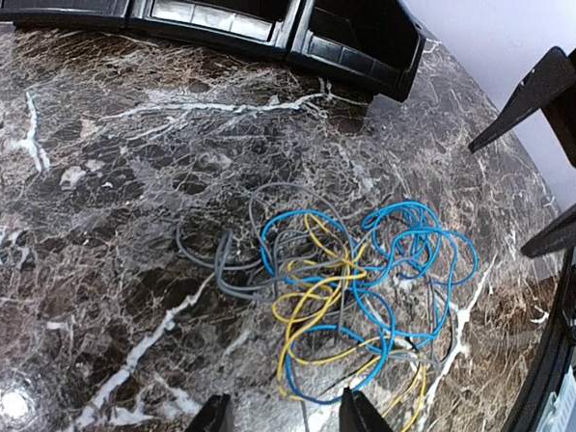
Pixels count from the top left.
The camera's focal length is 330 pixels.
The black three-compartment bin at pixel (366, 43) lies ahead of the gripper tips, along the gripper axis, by 30.8 centimetres.
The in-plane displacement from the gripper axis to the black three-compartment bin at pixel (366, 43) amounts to 9.1 centimetres to the right and 14.9 centimetres up.
